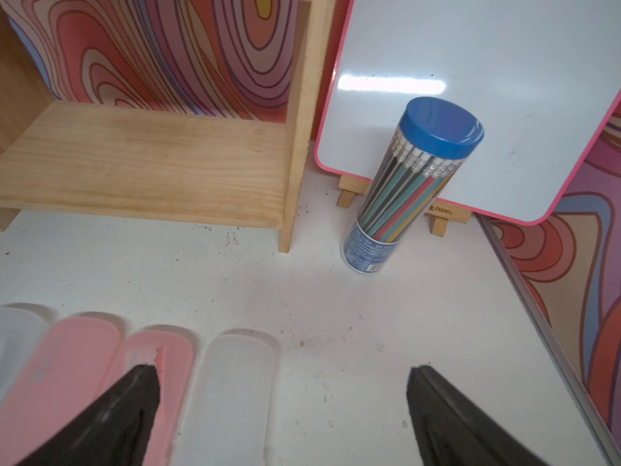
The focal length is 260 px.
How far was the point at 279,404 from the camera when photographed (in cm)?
27.0

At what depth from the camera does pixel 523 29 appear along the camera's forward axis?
33.9 centimetres

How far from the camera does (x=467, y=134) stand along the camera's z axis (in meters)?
0.229

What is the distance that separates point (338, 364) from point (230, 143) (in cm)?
32.1

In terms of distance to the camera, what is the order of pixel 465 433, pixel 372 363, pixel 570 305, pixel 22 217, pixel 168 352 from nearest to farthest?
pixel 465 433
pixel 168 352
pixel 372 363
pixel 22 217
pixel 570 305

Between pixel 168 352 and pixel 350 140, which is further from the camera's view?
pixel 350 140

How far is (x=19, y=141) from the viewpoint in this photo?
0.319 meters

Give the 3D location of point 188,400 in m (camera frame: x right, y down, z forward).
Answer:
(-0.126, 0.160, 0.256)

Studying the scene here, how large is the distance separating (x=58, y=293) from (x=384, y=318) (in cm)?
40.2

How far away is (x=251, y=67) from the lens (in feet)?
1.549

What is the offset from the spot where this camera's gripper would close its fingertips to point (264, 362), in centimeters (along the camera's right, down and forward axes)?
(-4.3, 8.1, 18.4)

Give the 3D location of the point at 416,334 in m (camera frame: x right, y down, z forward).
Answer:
(0.131, 0.119, 0.341)

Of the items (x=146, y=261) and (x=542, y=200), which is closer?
(x=146, y=261)

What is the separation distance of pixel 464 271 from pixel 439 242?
0.053 meters

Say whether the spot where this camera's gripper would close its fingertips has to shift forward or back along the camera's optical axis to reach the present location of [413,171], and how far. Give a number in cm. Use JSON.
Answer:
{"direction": "forward", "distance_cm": 14.9}

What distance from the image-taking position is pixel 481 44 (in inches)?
13.60

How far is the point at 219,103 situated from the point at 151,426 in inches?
21.49

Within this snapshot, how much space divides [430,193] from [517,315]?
0.821 ft

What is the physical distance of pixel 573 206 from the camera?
1.290ft

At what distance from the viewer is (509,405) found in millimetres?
314

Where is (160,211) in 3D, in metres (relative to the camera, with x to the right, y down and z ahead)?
(-0.183, -0.024, 0.301)

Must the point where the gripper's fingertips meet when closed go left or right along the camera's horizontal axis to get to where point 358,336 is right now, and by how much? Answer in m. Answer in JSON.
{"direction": "right", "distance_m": 0.065}

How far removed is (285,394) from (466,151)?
0.908 feet

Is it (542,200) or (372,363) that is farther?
(542,200)

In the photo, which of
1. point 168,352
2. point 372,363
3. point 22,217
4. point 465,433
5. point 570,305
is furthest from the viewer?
point 570,305

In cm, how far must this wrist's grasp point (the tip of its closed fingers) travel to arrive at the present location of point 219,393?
21.5

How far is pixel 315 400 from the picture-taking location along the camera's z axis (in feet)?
0.917
